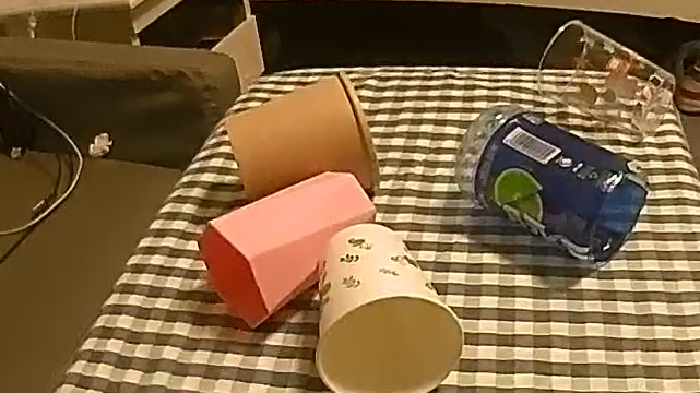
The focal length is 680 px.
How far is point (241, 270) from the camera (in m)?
0.358
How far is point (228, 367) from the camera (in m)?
0.362
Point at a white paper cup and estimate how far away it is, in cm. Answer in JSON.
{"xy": [386, 342], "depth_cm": 32.0}
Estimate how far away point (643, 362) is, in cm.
35.4
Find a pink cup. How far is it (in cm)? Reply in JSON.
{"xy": [264, 248], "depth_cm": 35.5}
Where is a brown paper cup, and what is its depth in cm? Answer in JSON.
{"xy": [312, 130], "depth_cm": 42.4}
